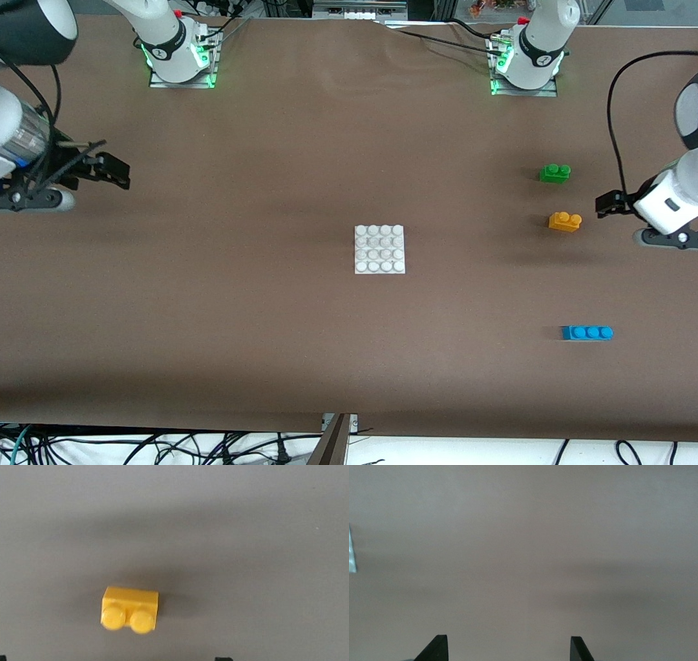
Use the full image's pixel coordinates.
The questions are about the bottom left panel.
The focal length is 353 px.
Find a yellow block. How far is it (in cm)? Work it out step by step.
Pixel: (129, 608)
Endpoints: (102, 606), (157, 613)
Apparent size = sqrt((157 - 102)^2 + (613 - 606)^2) = 55 px
Real size: about 6.2 cm
Depth = focal length * real size / apparent size = 353 * 6.2 / 55 = 39.8 cm
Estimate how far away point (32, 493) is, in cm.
41.2
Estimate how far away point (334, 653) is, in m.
0.43
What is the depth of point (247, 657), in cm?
43.8
